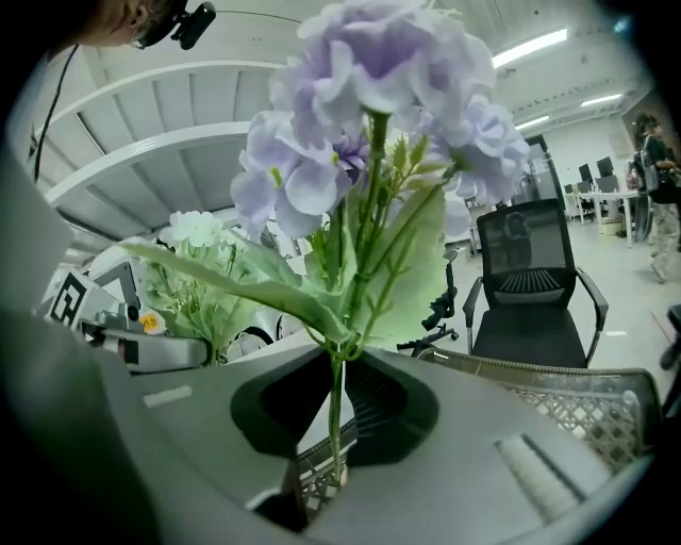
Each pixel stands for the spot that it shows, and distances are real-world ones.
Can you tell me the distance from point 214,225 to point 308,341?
0.791 m

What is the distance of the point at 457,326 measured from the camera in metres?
1.254

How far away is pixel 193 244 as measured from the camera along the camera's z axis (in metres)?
0.122

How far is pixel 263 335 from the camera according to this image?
967 millimetres

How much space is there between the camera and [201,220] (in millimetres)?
126

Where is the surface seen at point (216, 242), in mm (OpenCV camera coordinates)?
(-131, -28, 143)

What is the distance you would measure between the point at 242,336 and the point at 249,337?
55mm

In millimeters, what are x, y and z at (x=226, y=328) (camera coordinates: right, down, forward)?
(-106, 55, 125)

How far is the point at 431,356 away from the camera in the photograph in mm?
399

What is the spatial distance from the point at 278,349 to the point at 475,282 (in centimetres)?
109.1

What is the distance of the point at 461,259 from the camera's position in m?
2.736

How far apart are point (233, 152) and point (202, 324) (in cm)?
57.3

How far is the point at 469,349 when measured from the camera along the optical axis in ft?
1.744

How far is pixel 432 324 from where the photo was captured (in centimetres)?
80.8

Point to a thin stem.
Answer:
(335, 427)
